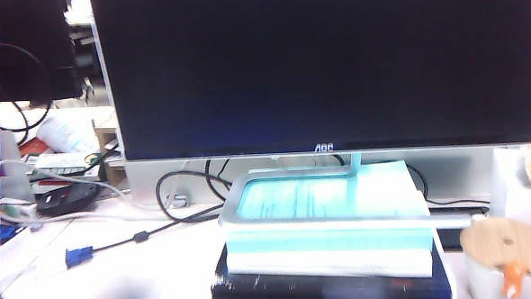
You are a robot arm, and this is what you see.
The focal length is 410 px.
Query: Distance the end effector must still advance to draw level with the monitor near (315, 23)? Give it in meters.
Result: The monitor near (315, 23): 0.392 m.
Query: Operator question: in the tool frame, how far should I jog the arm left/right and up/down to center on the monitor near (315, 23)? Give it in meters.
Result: You'd move 0.026 m to the right and 0.079 m down.
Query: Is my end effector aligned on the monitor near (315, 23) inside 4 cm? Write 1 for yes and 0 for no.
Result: 0
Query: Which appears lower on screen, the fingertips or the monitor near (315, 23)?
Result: The fingertips are lower in the image.
